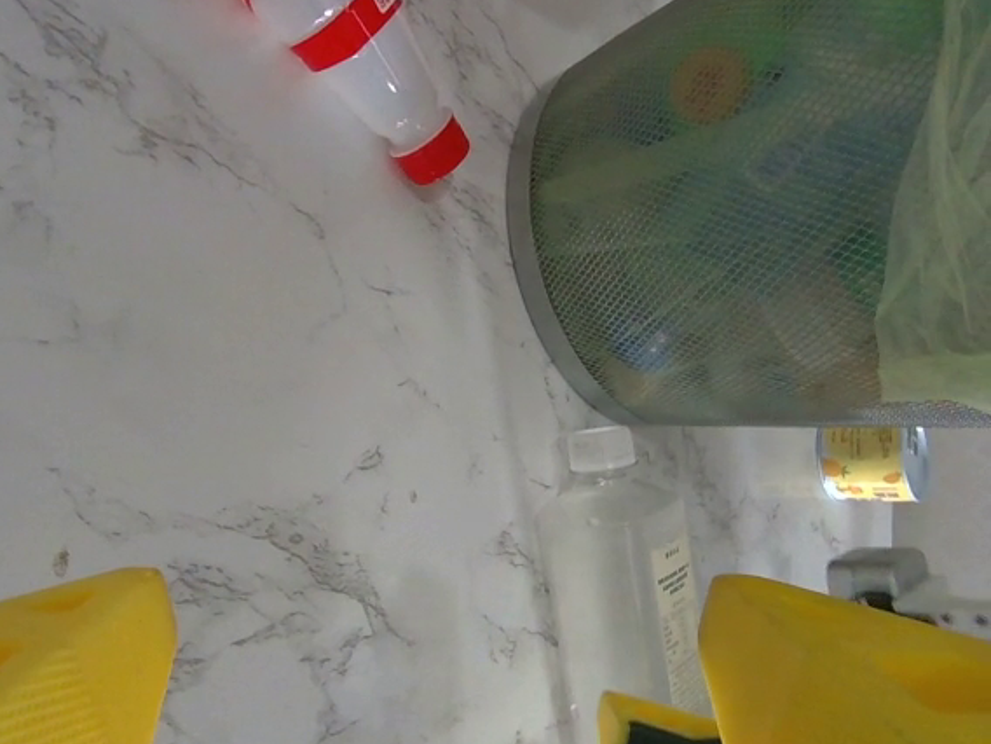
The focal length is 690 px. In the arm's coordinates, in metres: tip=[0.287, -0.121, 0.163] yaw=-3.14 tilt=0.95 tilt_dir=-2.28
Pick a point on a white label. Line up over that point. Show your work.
White label: pixel (674, 592)
Spot straight below the gripper: (101, 541)
Gap right in the picture ≈ 0.228 m
Gap up in the picture ≈ -0.027 m
Picture right, in the arm's axes = (cos(yaw), sin(yaw)) = (cos(-3.14), sin(-3.14)) = (-1.000, -0.002)
Picture up, in the arm's axes = (-sin(yaw), cos(yaw)) = (0.002, -1.000)
Move = gap right · picture right + gap up · picture up = 0.228 · (-1.000, -0.002) + (-0.027) · (0.002, -1.000) = (-0.228, 0.027) m
Target = tip + move = (0.287, -0.121) + (-0.228, 0.027) = (0.059, -0.094) m
Length of the move = √((-0.228)² + 0.027²) = 0.230 m
Lined up already (within 0.02 m)? 0.230 ≥ 0.02, so no
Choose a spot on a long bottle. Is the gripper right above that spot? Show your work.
Long bottle: pixel (613, 531)
Spot straight below the gripper: (101, 541)
Gap right in the picture ≈ 0.205 m
Gap up in the picture ≈ 0.000 m
Picture right, in the arm's axes = (cos(yaw), sin(yaw)) = (cos(-3.14), sin(-3.14)) = (-1.000, -0.002)
Picture up, in the arm's axes = (-sin(yaw), cos(yaw)) = (0.002, -1.000)
Move = gap right · picture right + gap up · picture up = 0.205 · (-1.000, -0.002) + 0.000 · (0.002, -1.000) = (-0.205, 0.000) m
Target = tip + move = (0.287, -0.121) + (-0.205, 0.000) = (0.082, -0.121) m
Length of the move = √((-0.205)² + 0.000²) = 0.205 m
Lined up (within 0.02 m)? 0.205 ≥ 0.02, so no
